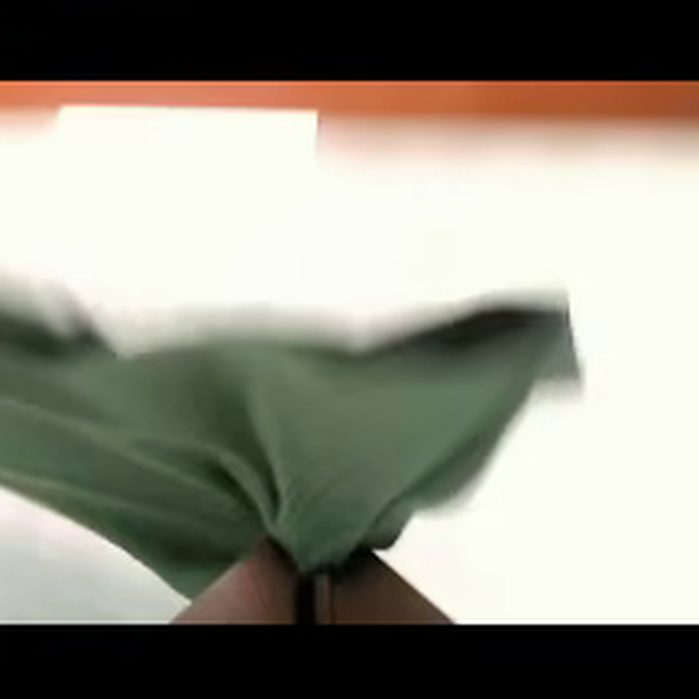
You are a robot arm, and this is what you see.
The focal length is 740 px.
the surface at (59,554) z distance from camera (m)	0.616
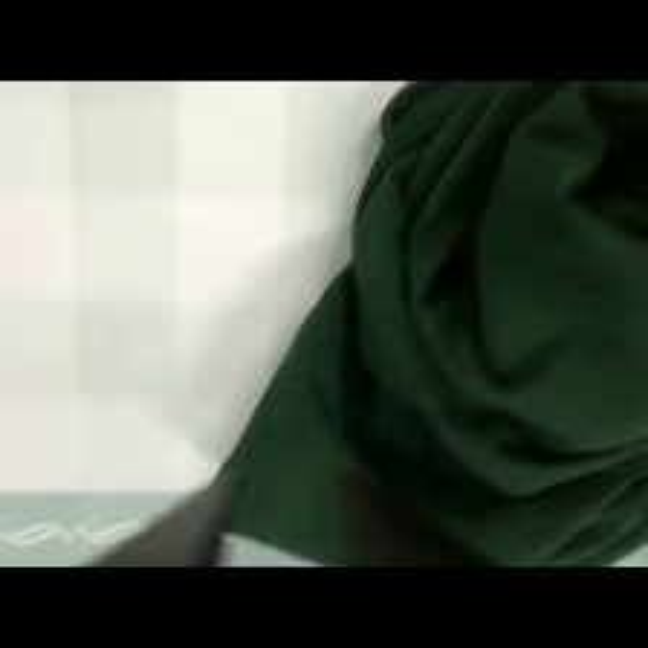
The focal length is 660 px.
the surface at (331,157) z distance from camera (m)	0.266
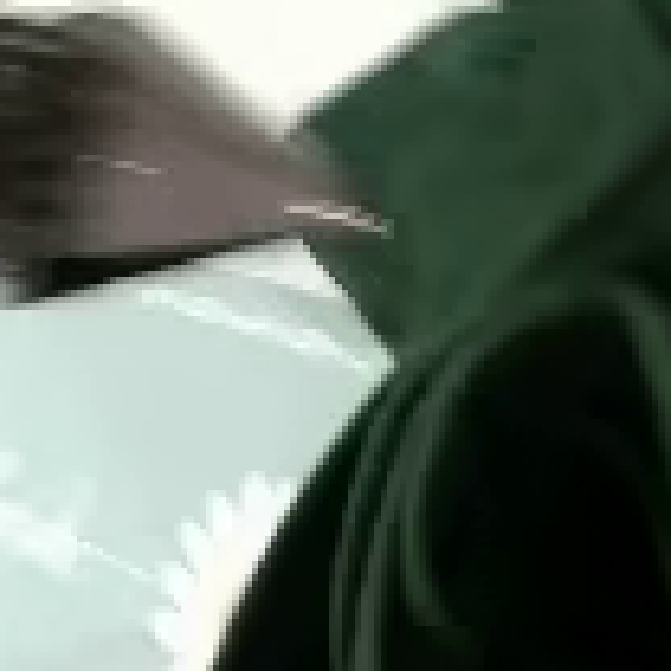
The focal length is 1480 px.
the surface at (267,474) z distance from camera (m)	0.599
